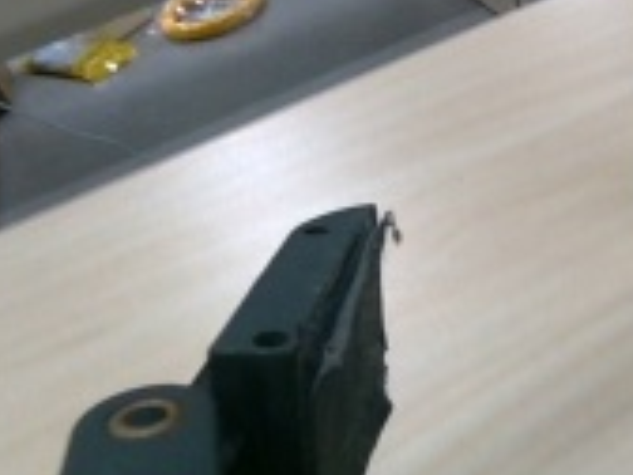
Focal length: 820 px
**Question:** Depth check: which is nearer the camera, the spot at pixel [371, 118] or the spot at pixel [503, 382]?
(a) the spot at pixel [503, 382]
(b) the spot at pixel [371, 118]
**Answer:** (a)

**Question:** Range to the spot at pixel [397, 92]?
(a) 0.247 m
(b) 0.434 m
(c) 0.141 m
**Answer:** (b)

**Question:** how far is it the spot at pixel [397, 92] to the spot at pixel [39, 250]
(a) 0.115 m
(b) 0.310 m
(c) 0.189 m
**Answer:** (c)

